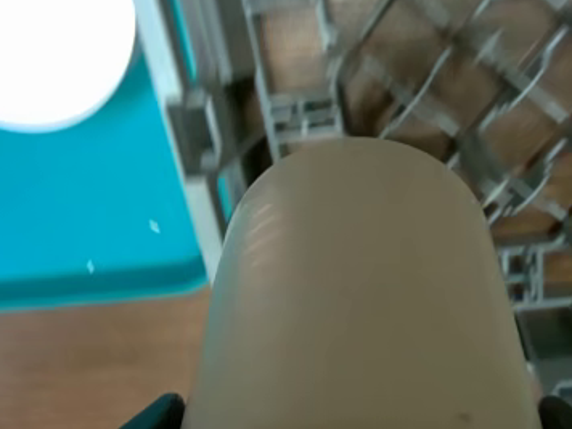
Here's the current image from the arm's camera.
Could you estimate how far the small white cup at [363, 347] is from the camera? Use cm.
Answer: 7.3
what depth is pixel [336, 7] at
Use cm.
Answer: 25.1
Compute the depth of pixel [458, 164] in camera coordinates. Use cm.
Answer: 26.6
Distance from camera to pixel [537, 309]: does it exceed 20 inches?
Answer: Nope.
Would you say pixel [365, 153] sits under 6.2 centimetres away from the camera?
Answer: Nope.
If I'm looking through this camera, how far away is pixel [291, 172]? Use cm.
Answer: 10.8
